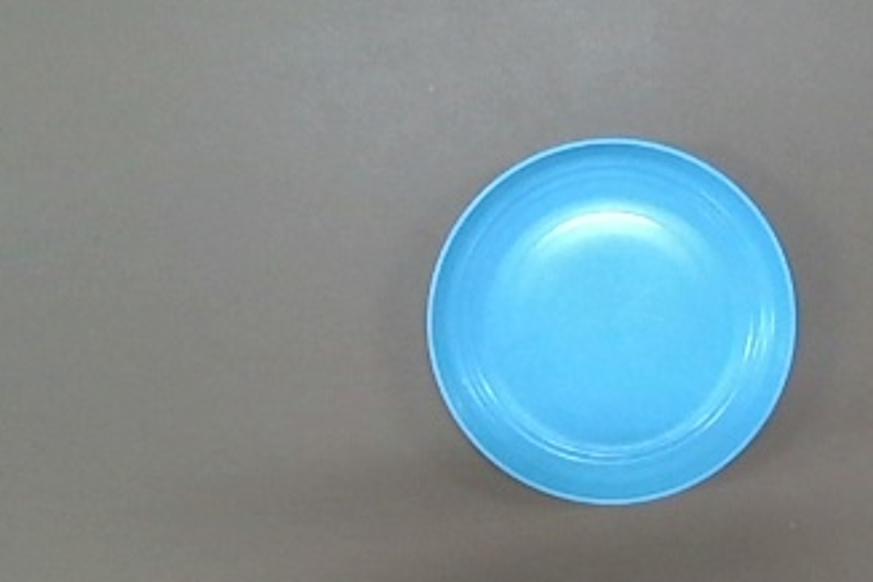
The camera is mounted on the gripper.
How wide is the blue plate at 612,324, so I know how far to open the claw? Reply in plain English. The span of the blue plate at 612,324 from edge to edge is 0.197 metres.
